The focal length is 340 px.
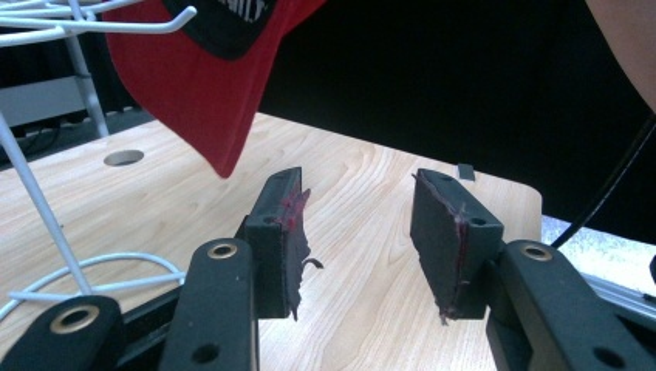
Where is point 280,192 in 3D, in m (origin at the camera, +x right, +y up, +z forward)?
(-0.013, -0.002, 0.091)

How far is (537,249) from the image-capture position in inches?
2.76

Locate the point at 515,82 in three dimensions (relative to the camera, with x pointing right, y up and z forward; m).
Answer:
(0.594, 0.328, 1.056)

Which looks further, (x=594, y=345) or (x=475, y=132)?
(x=475, y=132)

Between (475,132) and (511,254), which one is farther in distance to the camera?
(475,132)

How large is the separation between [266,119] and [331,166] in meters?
0.204

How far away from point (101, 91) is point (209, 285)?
2503 mm

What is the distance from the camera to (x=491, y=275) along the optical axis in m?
0.075

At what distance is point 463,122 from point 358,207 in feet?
3.091

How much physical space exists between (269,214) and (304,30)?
1.395 m

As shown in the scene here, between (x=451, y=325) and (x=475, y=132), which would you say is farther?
(x=475, y=132)

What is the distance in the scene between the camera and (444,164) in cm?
49.4

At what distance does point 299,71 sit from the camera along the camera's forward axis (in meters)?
1.417

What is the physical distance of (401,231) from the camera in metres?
0.359

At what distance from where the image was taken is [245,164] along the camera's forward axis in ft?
1.529

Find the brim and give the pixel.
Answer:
(208, 85)

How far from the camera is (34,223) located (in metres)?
0.338

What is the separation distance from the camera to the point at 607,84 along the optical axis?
943 mm
